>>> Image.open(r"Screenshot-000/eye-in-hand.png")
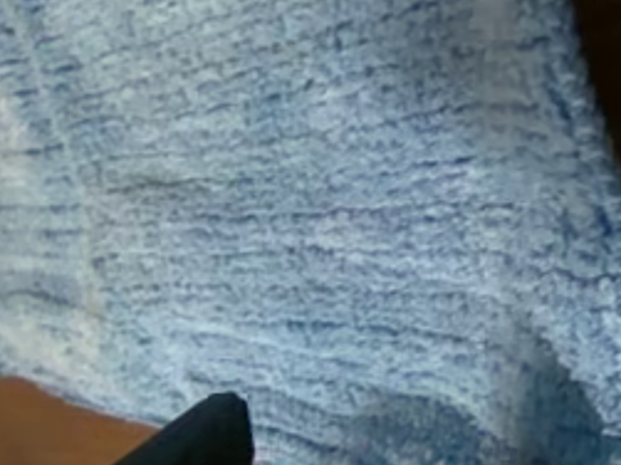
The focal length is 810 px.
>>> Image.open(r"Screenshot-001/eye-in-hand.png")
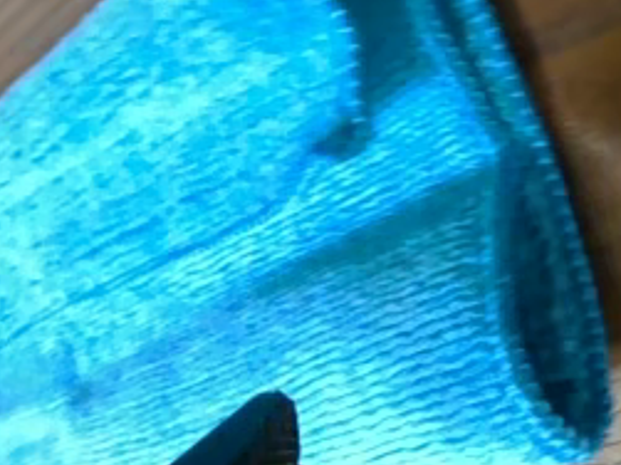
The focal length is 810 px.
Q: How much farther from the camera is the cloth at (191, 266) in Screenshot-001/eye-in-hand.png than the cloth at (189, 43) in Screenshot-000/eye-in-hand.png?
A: 27 mm
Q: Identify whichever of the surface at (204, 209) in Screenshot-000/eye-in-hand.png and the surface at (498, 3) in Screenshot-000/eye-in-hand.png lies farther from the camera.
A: the surface at (204, 209) in Screenshot-000/eye-in-hand.png
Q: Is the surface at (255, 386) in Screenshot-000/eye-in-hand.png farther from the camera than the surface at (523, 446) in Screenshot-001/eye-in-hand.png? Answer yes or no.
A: yes
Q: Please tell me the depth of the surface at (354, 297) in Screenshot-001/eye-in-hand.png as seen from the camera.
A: 138 mm
